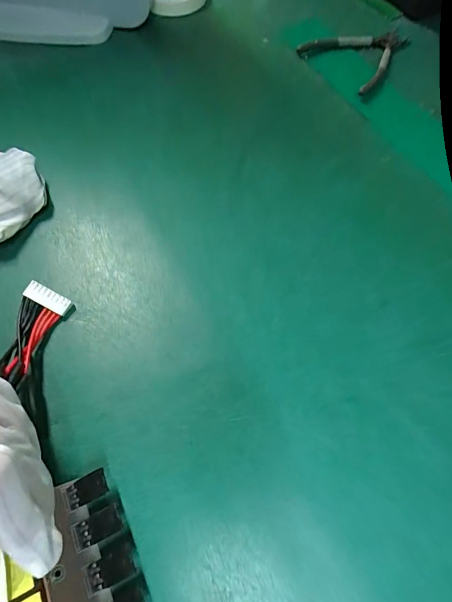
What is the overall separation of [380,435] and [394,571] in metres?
0.080

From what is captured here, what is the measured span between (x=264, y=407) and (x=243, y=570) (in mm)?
102

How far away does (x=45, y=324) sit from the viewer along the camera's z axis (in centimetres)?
27.9

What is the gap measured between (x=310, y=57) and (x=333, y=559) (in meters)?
0.517

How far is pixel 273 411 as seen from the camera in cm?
27.1

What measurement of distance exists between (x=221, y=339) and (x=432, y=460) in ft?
0.576

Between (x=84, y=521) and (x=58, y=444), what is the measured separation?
55 mm

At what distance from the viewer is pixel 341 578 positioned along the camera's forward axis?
22.1 centimetres

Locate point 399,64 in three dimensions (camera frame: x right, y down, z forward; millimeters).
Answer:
(217, -295, 443)

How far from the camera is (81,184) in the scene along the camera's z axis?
0.788m

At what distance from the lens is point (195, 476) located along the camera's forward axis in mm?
250

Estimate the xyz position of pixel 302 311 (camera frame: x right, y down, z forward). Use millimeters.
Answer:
(66, 9, 306)

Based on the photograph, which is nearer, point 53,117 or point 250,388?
point 250,388

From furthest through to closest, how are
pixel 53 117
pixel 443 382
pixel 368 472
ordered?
pixel 53 117 → pixel 443 382 → pixel 368 472

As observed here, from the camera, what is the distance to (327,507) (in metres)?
0.242

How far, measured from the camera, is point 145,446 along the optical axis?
0.255 m

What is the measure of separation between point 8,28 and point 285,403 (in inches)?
20.24

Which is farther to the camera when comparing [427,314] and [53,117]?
[53,117]

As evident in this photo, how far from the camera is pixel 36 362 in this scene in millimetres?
274

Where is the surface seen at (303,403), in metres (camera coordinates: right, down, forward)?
(0.059, 0.079, 0.273)

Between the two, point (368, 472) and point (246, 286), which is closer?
point (368, 472)

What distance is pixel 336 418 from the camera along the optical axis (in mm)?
267

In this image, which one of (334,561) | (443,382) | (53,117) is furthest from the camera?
(53,117)
